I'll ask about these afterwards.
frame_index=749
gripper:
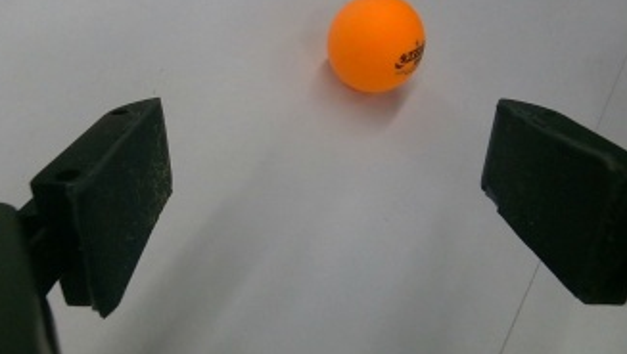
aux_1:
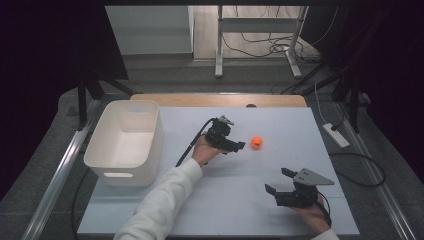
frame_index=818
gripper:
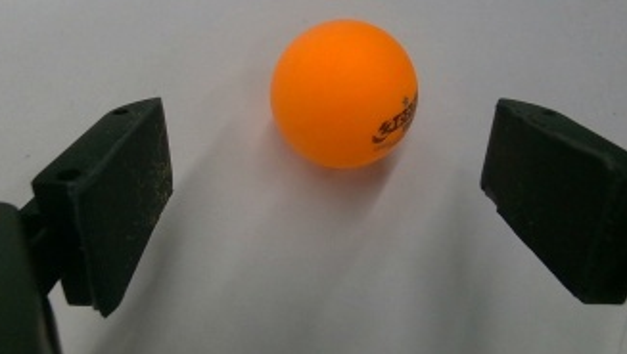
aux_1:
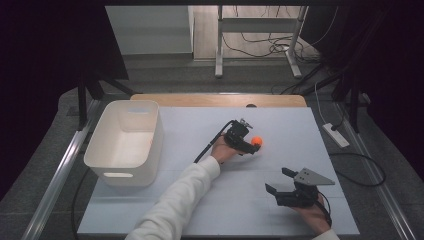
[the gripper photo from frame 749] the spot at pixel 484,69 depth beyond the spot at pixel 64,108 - 6 cm
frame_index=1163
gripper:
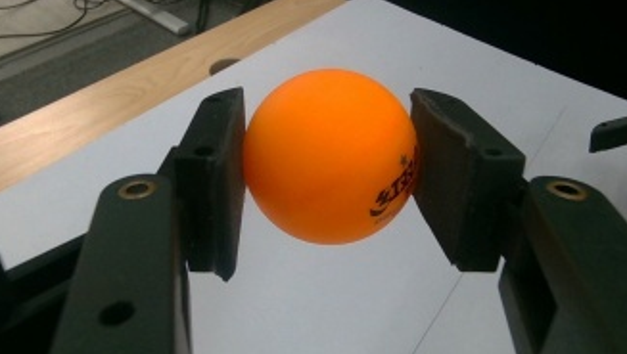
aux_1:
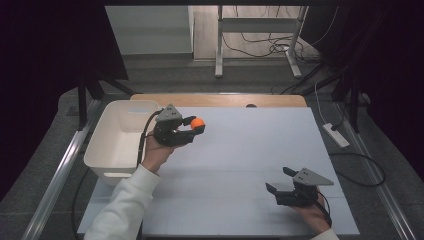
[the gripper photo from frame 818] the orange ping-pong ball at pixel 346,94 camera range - 10 cm
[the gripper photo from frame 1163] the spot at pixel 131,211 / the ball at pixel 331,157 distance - 4 cm
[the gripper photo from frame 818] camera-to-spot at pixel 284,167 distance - 13 cm
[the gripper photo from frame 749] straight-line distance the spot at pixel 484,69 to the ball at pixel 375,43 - 8 cm
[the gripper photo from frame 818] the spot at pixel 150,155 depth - 9 cm
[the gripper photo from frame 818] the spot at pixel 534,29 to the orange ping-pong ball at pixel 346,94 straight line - 12 cm
